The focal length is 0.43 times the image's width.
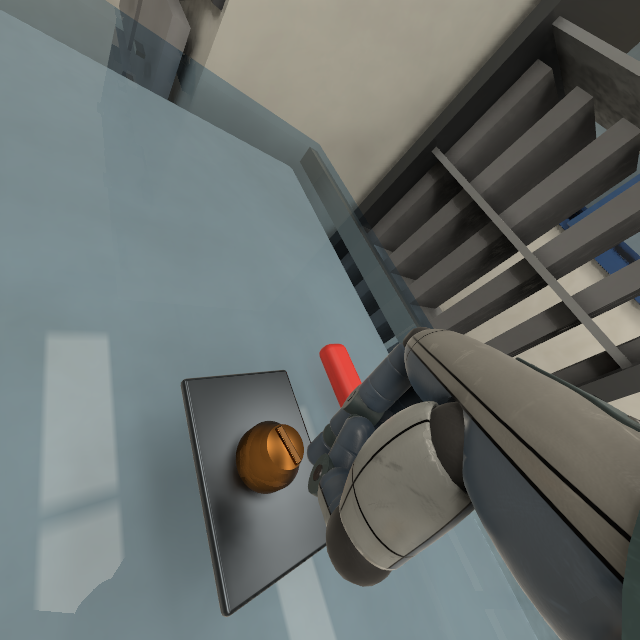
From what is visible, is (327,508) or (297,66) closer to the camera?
(327,508)

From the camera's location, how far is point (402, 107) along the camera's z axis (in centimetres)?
93.5

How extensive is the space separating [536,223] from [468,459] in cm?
115.1

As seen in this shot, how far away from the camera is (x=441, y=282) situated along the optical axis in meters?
1.07

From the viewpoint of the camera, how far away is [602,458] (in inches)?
1.89

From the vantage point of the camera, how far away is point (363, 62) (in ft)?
2.57

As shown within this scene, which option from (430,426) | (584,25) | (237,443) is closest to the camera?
(430,426)

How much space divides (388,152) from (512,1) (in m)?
0.46

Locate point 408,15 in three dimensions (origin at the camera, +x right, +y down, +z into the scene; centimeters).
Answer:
(22.1, -76.0, 73.2)

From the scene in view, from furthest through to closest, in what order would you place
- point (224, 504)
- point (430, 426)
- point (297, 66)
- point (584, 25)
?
point (584, 25) → point (297, 66) → point (224, 504) → point (430, 426)

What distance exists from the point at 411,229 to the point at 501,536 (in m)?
1.35

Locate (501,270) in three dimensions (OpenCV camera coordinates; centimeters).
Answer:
(196.7, -53.7, 317.8)

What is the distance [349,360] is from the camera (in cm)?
30.3

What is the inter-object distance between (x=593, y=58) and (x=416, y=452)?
122.0 cm

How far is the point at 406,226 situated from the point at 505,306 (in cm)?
49.9

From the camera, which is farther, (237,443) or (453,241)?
(453,241)

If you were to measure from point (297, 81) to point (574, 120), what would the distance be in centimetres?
78.8

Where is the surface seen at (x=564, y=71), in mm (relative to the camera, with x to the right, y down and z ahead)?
(776, -789, 931)

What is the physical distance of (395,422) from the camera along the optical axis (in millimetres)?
83

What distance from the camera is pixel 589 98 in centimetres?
79.0

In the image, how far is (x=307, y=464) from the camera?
0.722ft

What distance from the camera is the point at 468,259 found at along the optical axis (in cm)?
98.7

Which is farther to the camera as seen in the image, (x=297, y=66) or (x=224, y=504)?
(x=297, y=66)
